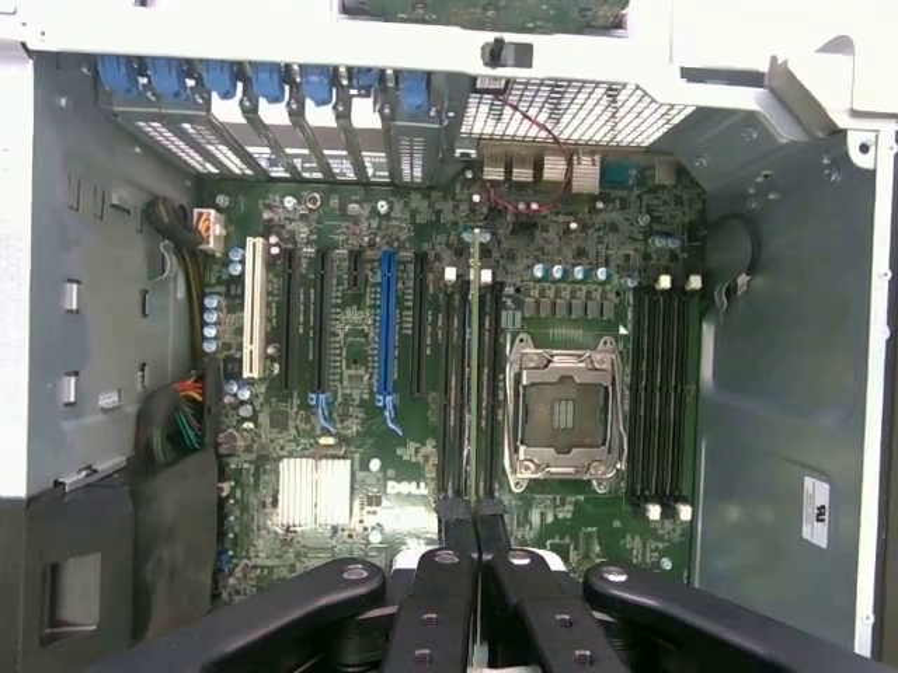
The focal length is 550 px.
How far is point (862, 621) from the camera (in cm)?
22.0
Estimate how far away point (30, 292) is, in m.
0.201
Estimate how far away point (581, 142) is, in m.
0.315
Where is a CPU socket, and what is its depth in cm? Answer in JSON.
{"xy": [563, 419], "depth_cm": 35.8}
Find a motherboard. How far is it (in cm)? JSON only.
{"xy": [416, 347], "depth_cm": 35.2}
